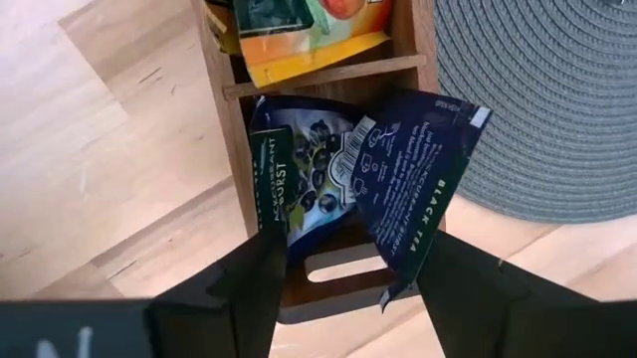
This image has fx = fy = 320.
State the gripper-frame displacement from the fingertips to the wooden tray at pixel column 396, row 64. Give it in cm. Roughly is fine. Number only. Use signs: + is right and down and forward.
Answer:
2, -6, 2
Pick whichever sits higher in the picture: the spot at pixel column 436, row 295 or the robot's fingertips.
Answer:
the robot's fingertips
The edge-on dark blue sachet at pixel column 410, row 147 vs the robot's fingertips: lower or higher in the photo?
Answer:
higher
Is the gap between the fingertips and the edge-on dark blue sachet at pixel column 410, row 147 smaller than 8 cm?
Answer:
yes
